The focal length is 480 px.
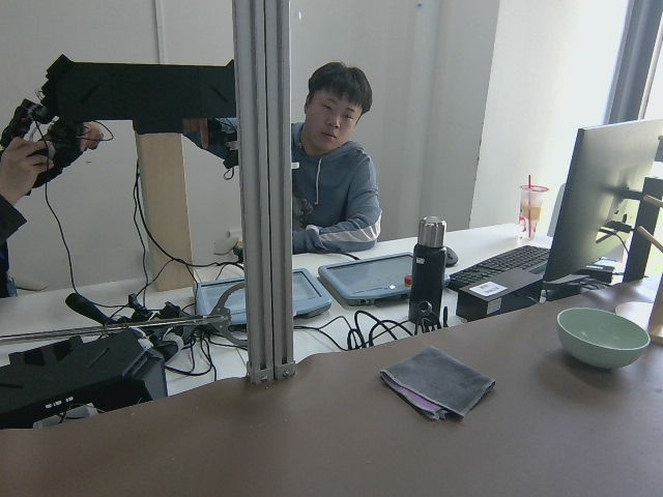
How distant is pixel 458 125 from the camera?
238.0 cm

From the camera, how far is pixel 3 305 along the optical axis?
1.122m

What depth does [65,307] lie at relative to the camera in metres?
1.136

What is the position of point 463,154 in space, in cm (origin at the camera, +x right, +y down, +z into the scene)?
(65.4, -48.1, 239.9)

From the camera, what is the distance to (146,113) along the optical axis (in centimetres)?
106.3

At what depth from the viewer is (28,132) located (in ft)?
3.773

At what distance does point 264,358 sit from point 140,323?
388mm

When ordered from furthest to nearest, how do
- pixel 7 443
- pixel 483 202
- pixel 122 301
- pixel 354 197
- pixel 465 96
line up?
pixel 483 202, pixel 465 96, pixel 354 197, pixel 122 301, pixel 7 443

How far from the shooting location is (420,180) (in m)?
2.667

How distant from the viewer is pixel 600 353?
724 mm

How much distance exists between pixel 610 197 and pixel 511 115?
141.0 cm

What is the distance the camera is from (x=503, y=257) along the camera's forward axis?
141.6 cm

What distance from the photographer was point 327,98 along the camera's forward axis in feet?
4.725

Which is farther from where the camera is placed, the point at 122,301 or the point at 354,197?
the point at 354,197

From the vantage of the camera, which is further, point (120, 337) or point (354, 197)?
point (354, 197)

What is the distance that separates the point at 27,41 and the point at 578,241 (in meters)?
2.104

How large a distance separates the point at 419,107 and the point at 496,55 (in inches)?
19.40

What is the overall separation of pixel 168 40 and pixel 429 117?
1307 mm

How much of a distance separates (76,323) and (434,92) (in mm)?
2005

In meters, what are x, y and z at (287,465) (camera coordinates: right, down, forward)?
(-0.052, 0.250, 0.563)

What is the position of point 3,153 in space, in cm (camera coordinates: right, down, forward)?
(-74.7, -22.2, 109.0)

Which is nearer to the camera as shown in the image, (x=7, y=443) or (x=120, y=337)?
(x=7, y=443)

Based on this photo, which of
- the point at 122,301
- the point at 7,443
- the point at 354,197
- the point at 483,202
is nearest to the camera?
the point at 7,443
